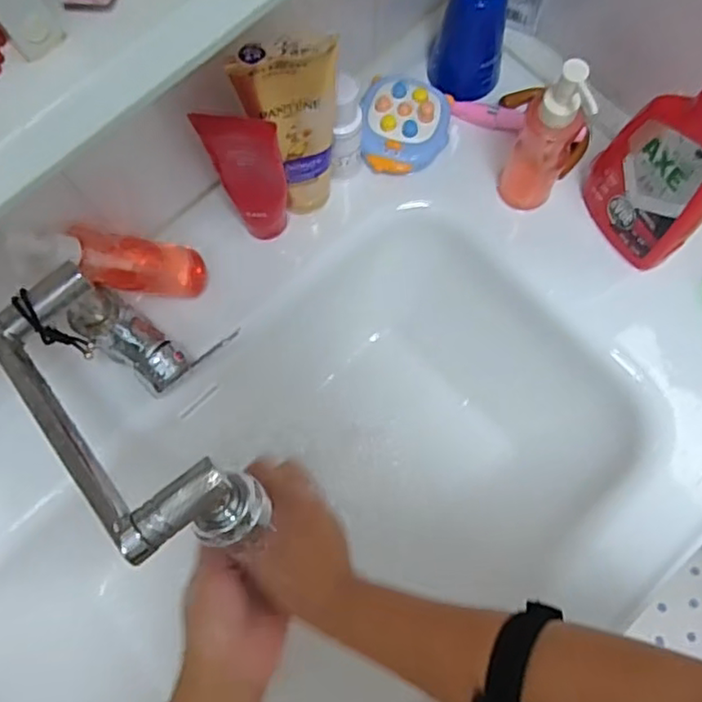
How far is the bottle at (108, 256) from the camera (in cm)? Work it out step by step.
Opposite edges: (11, 237), (207, 280)
Actual span: about 15.9 cm
Span in the image = sqrt((207 - 11)^2 + (280 - 237)^2) = 201 px
Focal length: about 630 px
Depth = focal length * actual span / span in the image = 630 * 15.9 / 201 = 49.8 cm
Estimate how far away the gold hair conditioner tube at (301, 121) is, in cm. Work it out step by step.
Opposite edges: (294, 38), (294, 213)
Actual span: about 13.2 cm
Span in the image = 213 - 38 = 175 px
Depth = focal length * actual span / span in the image = 630 * 13.2 / 175 = 47.5 cm
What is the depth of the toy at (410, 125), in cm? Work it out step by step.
Opposite edges: (403, 76), (403, 175)
Actual span: about 9.0 cm
Span in the image = 175 - 76 = 99 px
Depth = focal length * actual span / span in the image = 630 * 9.0 / 99 = 57.3 cm
